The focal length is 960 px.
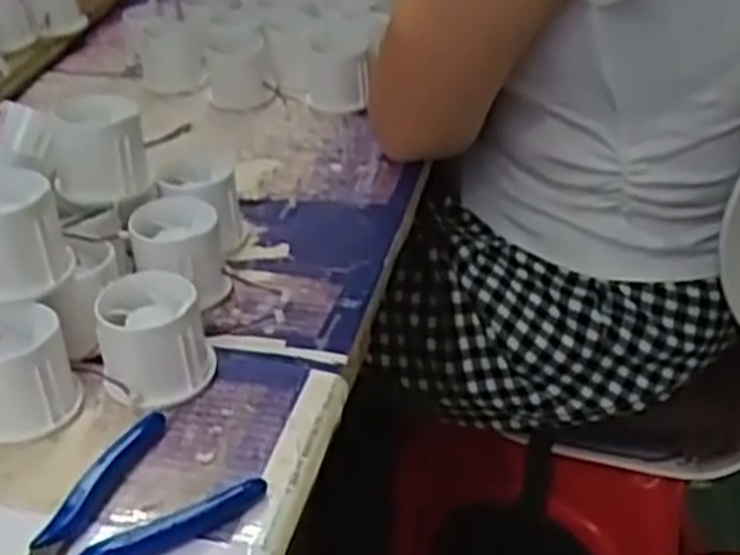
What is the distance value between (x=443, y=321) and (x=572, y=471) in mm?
198

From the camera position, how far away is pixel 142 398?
490 millimetres

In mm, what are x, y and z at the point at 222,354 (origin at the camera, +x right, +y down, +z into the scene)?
(-81, 42, 528)

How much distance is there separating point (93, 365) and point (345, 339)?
0.136 meters

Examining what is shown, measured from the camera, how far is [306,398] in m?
0.490

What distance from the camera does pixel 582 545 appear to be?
0.945 meters

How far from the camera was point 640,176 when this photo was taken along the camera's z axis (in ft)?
2.342

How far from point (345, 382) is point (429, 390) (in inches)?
11.57

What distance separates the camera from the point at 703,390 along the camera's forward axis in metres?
0.815

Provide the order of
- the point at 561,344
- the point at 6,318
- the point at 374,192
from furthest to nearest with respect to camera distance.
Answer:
the point at 561,344 → the point at 374,192 → the point at 6,318

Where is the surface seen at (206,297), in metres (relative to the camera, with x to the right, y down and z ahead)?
(-0.098, 0.012, 0.570)

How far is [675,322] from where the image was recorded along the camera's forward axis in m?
0.760

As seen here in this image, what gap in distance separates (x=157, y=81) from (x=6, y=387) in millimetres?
469

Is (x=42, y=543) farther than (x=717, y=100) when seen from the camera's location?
No

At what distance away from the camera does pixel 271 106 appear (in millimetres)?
803

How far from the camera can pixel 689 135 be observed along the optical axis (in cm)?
69.8

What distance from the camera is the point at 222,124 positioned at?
779 mm

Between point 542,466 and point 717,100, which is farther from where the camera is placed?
point 542,466

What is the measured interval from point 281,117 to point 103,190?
25.1 cm

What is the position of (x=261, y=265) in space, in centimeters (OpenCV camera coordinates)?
(-6.8, -0.7, 60.1)

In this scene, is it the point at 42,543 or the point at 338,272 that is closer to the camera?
the point at 42,543

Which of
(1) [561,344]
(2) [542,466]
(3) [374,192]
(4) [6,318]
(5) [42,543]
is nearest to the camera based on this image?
(5) [42,543]

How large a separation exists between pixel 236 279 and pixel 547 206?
29.9cm
